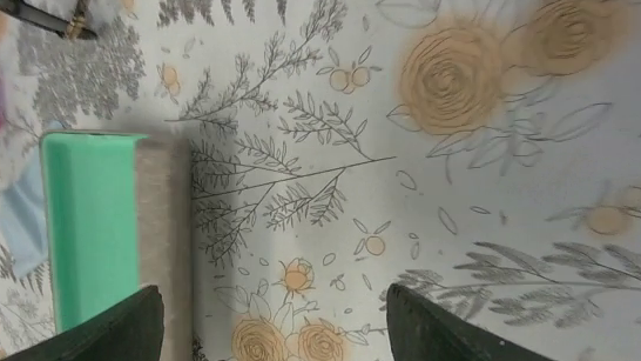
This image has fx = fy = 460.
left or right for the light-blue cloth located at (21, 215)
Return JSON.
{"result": "left"}
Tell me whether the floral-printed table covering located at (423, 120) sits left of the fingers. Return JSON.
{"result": false}
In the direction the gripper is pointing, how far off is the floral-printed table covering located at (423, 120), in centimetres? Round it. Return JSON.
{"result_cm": 8}
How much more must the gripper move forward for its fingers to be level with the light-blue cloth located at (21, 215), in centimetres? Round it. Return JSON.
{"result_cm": 17}
